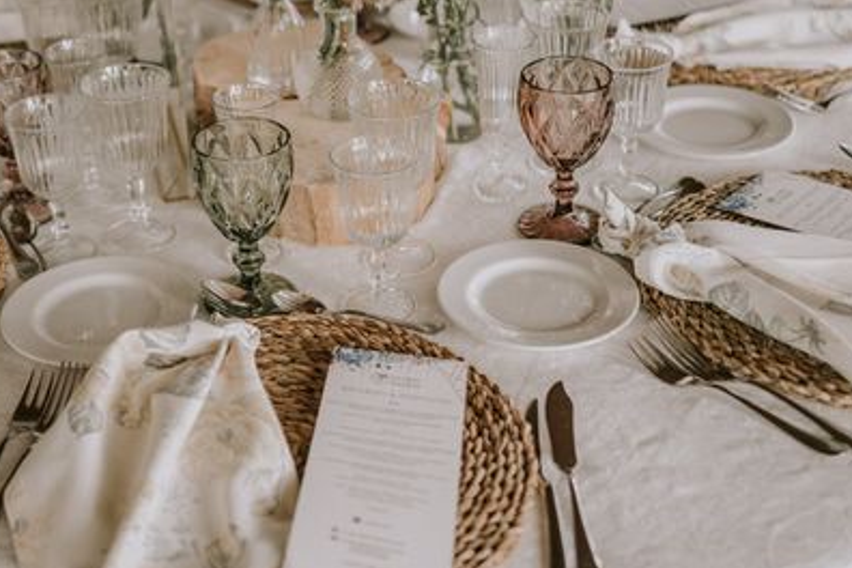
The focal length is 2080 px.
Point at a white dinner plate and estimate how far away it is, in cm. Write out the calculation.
Pixel: (538, 295)
Opposite edges: (437, 291), (637, 300)
Size in pixels = sqrt((637 - 437)^2 + (300 - 291)^2) = 200 px
True size ≈ 17.0 cm
Depth = focal length * true size / size in pixels = 2080 * 17.0 / 200 = 176.8 cm
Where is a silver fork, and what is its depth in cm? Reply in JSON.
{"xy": [721, 375], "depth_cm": 165.2}
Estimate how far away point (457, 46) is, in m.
2.019
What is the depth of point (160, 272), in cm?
182.6
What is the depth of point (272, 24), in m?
2.046
